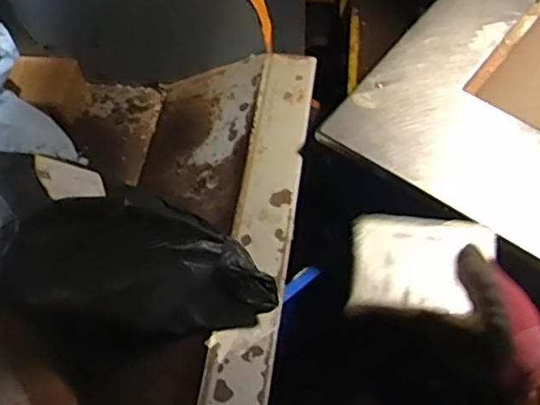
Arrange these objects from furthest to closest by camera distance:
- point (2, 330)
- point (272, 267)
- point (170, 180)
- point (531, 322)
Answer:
point (170, 180) > point (272, 267) > point (2, 330) > point (531, 322)

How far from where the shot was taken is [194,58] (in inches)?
36.52

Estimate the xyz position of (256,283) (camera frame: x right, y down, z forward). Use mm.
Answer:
(-14, 82, 626)

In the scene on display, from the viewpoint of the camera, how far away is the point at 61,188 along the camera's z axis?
60.9cm

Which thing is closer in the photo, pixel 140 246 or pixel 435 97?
pixel 140 246

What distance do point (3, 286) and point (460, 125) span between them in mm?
527

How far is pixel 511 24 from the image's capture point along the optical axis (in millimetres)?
825

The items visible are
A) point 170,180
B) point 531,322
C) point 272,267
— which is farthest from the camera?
point 170,180

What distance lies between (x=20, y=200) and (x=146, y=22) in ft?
1.434

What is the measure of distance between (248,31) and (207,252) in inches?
14.73

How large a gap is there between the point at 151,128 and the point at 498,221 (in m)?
0.515

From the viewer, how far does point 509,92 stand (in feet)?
2.935

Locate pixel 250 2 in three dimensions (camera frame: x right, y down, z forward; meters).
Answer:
(-0.026, -0.258, 0.810)

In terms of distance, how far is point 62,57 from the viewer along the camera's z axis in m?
0.933

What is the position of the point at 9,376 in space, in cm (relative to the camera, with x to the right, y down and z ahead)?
(-27.7, 18.5, 65.0)

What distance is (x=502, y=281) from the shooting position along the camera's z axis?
1.799 ft

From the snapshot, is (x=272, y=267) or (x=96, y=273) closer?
(x=96, y=273)

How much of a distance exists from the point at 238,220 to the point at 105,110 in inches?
13.94

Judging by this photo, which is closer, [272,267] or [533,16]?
[272,267]

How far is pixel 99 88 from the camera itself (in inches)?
38.54

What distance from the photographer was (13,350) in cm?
64.5

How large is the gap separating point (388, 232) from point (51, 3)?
57.9cm

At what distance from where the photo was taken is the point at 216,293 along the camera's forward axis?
2.069 ft
